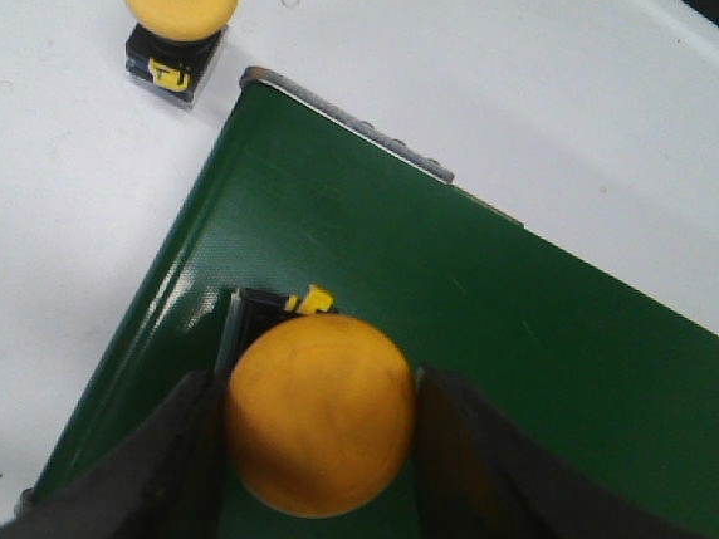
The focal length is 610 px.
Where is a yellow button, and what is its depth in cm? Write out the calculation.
Location: (179, 19)
Edge pixels: (137, 19), (228, 19)
Span in pixels = 228 - 137 = 91 px
Physical span: about 2.9 cm
Distance = focal length * physical span / span in pixels = 610 * 2.9 / 91 = 19.4 cm
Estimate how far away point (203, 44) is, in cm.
22.8
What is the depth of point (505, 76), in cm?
30.8
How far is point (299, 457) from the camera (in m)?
0.117
